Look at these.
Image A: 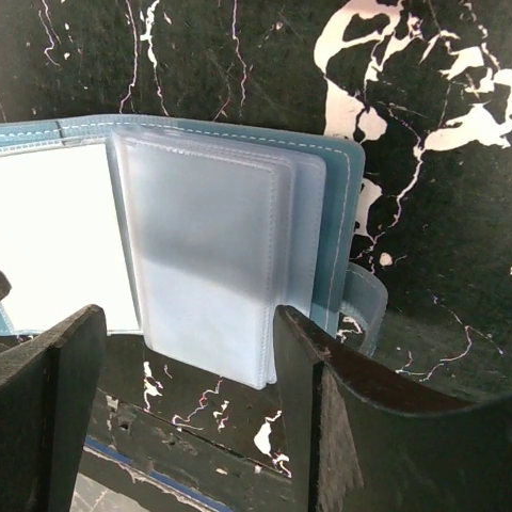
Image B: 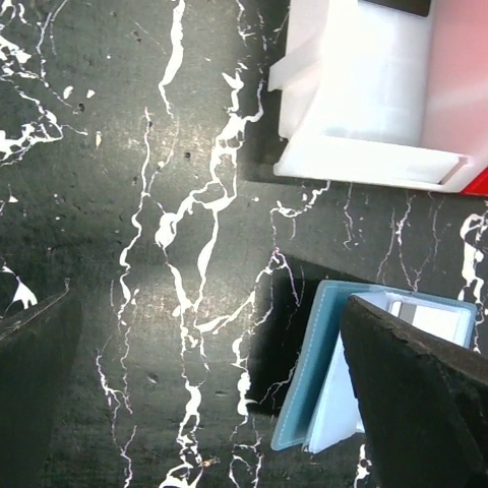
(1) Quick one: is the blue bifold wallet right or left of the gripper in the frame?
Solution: Right
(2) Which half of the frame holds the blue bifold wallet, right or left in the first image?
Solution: Left
